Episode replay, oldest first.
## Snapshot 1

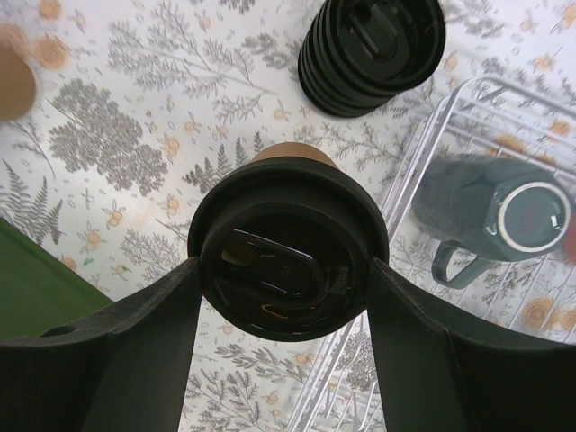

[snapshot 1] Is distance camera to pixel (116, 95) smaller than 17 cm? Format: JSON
{"estimate": false}
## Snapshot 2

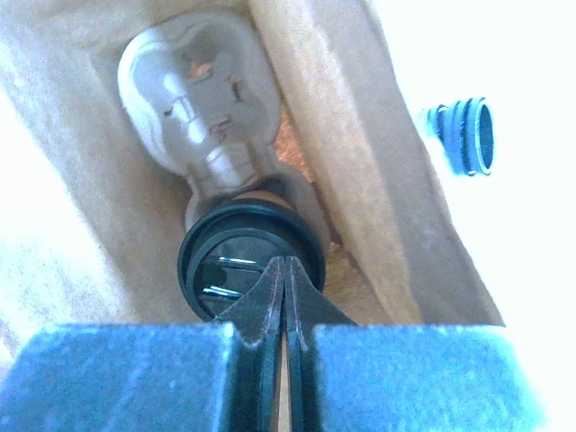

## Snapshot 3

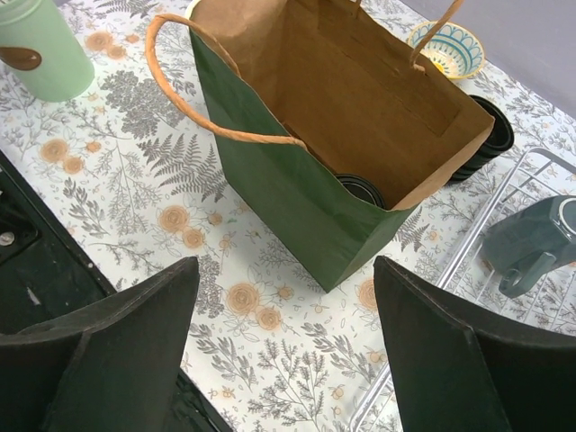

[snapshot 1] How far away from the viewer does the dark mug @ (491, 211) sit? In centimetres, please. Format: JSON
{"estimate_cm": 23}
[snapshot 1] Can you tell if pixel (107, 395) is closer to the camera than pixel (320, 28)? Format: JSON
{"estimate": true}
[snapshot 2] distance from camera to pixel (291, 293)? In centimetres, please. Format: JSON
{"estimate_cm": 10}
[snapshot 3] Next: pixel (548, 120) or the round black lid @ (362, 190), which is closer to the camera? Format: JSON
{"estimate": "round black lid @ (362, 190)"}
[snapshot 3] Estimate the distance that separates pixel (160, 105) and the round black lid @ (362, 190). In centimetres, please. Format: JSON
{"estimate_cm": 37}
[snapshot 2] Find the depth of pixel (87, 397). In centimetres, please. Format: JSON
{"estimate_cm": 3}
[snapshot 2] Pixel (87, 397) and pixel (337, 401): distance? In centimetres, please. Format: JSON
{"estimate_cm": 2}
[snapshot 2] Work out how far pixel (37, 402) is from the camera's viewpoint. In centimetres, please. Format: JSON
{"estimate_cm": 3}
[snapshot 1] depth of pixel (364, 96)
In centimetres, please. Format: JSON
{"estimate_cm": 26}
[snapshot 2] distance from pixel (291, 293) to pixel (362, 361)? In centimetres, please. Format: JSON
{"estimate_cm": 7}
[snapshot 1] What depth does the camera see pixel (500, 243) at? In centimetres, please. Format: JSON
{"estimate_cm": 23}
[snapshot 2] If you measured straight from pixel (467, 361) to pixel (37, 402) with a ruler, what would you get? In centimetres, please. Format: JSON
{"estimate_cm": 4}
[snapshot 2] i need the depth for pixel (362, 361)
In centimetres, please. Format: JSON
{"estimate_cm": 3}
